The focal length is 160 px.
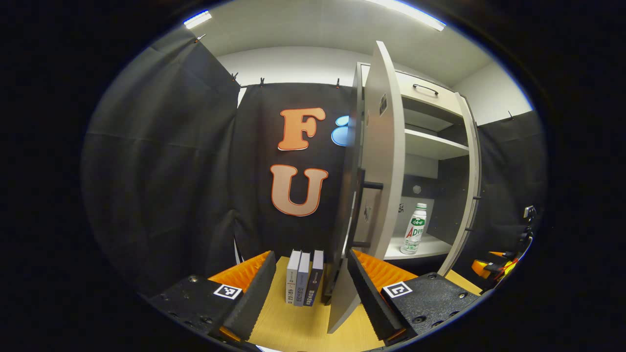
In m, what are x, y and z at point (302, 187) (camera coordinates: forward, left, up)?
(0.857, 0.053, -0.055)

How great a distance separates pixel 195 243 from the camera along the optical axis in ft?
1.806

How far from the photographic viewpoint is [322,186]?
84.8cm

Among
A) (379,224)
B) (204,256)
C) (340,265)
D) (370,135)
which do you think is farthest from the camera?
(204,256)

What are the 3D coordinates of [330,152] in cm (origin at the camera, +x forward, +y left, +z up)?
(85.3, -10.4, 16.7)

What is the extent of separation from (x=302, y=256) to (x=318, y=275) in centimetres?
12.3

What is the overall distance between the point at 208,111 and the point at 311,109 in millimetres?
602

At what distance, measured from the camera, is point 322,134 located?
2.830ft

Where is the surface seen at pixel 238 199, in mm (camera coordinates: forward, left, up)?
(841, 434, -140)

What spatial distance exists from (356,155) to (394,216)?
269 mm

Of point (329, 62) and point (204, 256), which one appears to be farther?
point (329, 62)

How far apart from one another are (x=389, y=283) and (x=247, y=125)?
1037 mm

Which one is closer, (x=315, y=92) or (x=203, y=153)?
(x=203, y=153)

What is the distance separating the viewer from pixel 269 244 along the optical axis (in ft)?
2.883

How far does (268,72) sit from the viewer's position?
2.934 ft

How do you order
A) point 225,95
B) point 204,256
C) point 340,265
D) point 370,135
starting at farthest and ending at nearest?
point 225,95, point 204,256, point 340,265, point 370,135

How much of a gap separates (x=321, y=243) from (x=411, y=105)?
90.3 cm

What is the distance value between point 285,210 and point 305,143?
0.444 m

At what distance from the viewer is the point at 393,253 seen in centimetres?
41.4

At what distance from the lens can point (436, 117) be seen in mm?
427

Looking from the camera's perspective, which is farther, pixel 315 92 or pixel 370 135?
pixel 315 92

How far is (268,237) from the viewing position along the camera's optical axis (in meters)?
0.879

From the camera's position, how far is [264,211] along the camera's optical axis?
883 millimetres
